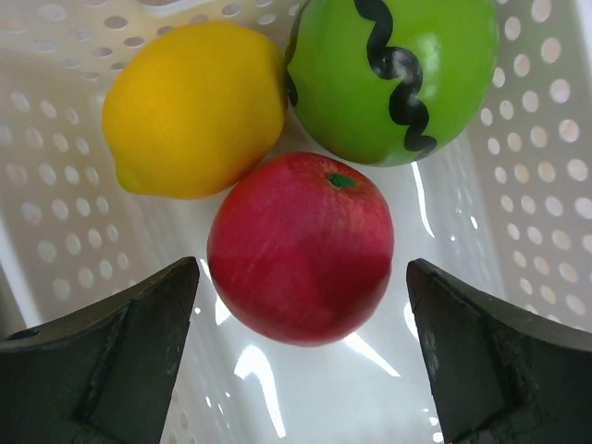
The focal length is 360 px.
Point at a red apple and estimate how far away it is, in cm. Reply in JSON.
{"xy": [301, 240], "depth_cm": 12.1}
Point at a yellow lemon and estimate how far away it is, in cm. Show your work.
Pixel: (194, 110)
Edge pixels: (103, 118), (285, 103)
Size in the image = sqrt((285 - 103)^2 + (118 - 103)^2) = 183 px
Physical size ≈ 7.4 cm
Depth = focal length * physical size / size in the image = 360 * 7.4 / 183 = 14.6 cm
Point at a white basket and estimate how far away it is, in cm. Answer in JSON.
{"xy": [496, 208], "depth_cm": 18.8}
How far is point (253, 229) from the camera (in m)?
0.126
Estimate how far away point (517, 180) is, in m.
0.166
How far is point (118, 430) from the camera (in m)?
0.088
